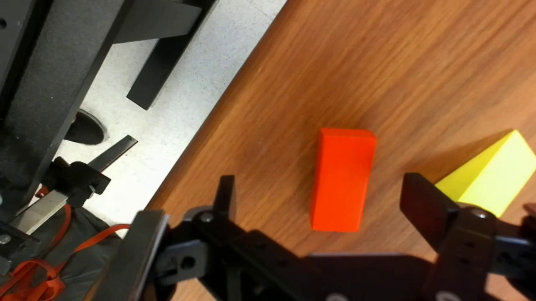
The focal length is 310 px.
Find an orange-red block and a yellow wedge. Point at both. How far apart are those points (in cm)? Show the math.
Orange-red block: pixel (344, 183), depth ~ 17.5 cm
Yellow wedge: pixel (494, 179), depth ~ 17.0 cm
Gap in the image plane ~ 8.1 cm
Depth gap = 17.5 - 17.0 = 0.5 cm
Distance = sqrt(gap in the image plane**2 + depth gap**2) = sqrt(8.1**2 + 0.5**2) = 8.1 cm
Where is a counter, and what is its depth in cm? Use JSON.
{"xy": [268, 137], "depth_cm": 18.2}
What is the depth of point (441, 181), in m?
0.187
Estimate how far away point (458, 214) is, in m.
0.115
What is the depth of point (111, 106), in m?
0.954
